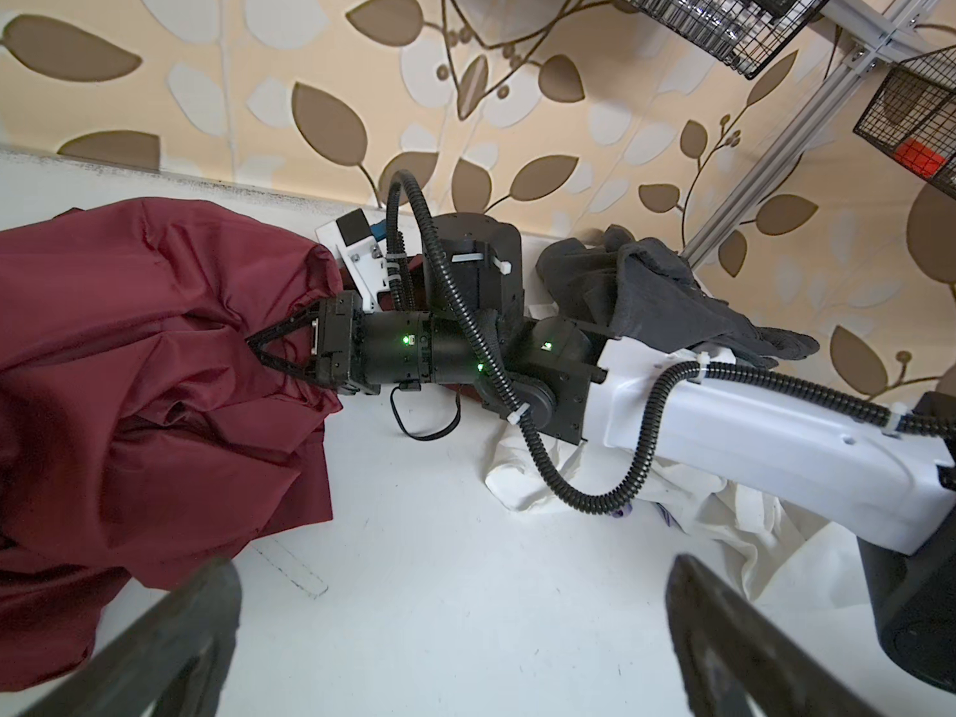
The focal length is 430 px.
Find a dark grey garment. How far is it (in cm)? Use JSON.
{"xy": [621, 285], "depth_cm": 44.8}
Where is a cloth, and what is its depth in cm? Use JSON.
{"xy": [76, 443], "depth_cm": 24.3}
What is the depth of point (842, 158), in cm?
67.8
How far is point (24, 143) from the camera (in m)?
0.455
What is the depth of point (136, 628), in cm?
7.0
